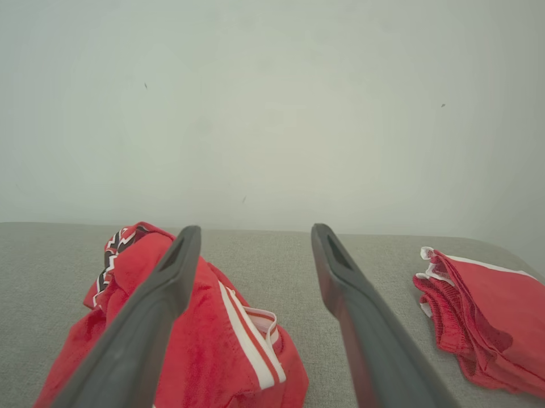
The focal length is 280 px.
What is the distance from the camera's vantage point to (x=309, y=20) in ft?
1.640

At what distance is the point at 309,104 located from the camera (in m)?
0.546

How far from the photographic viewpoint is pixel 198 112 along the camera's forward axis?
572mm

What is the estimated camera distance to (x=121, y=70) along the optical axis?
22.04 inches

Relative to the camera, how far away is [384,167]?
0.572 m

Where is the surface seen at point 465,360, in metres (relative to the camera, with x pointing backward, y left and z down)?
(-0.235, -0.172, 0.139)

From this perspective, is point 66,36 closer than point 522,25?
No

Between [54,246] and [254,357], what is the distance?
16.96 inches

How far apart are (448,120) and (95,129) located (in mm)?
717

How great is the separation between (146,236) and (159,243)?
1.4cm

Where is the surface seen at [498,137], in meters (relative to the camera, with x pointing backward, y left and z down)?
(-0.531, -0.425, -0.125)

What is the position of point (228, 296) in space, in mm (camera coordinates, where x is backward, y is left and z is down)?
(-195, 31, 67)

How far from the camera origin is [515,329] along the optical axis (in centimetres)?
22.0

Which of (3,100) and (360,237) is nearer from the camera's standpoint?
(360,237)

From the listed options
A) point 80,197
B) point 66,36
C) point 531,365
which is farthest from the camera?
point 80,197

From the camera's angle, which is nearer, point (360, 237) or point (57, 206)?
point (360, 237)

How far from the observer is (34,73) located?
1.892ft

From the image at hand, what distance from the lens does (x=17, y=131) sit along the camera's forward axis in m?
0.622

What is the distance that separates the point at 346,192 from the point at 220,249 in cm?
30.9

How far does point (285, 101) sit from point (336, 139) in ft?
0.405

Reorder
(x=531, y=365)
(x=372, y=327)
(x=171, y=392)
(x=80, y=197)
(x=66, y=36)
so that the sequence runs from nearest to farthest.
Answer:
(x=372, y=327) < (x=171, y=392) < (x=531, y=365) < (x=66, y=36) < (x=80, y=197)

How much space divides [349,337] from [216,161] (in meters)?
0.562

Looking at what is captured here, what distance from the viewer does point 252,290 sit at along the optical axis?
327mm
